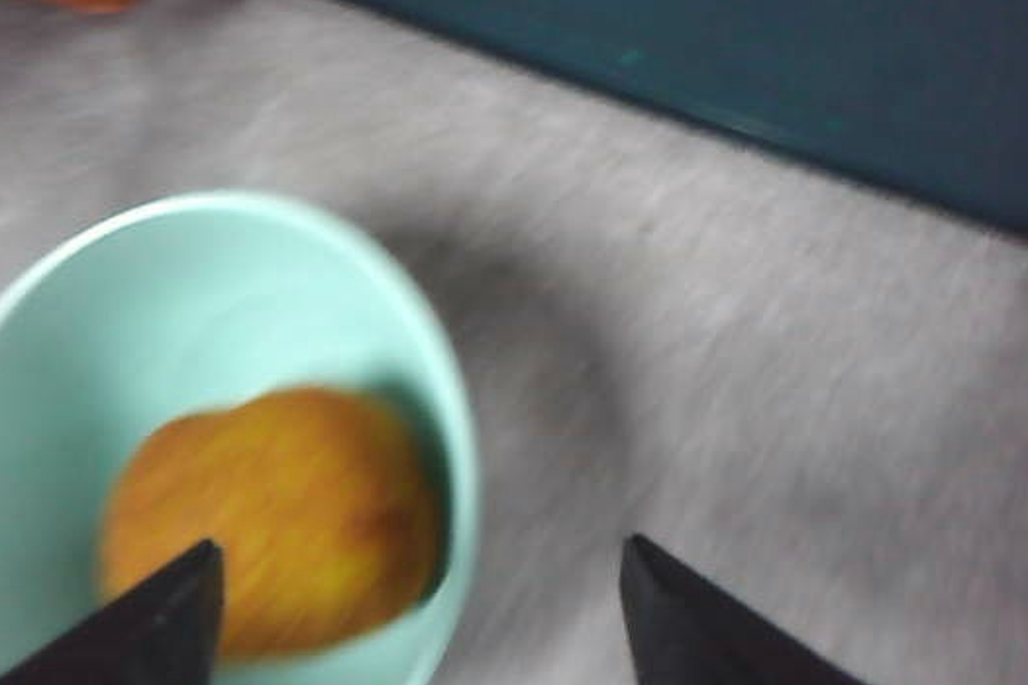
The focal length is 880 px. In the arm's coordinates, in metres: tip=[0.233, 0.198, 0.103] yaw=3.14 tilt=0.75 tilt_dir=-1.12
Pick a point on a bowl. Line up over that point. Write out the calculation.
Bowl: pixel (203, 299)
Where the gripper would land: (552, 587)
Offset right in the image ≈ -0.076 m
Offset up in the image ≈ 0.066 m
Image right, in the arm's axes = (cos(yaw), sin(yaw)) = (cos(3.14), sin(3.14)) = (-1.000, 0.002)
Image up, in the arm's axes = (-sin(yaw), cos(yaw)) = (-0.002, -1.000)
Move = offset right × image right + offset up × image up = -0.076 × (-1.000, 0.002) + 0.066 × (-0.002, -1.000) = (0.076, -0.066) m
Target = tip + move = (0.233, 0.198) + (0.076, -0.066) = (0.309, 0.132) m
Distance to move = √(0.076² + (-0.066)²) = 0.101 m
Already lined up (within 0.02 m)? 0.101 ≥ 0.02, so no
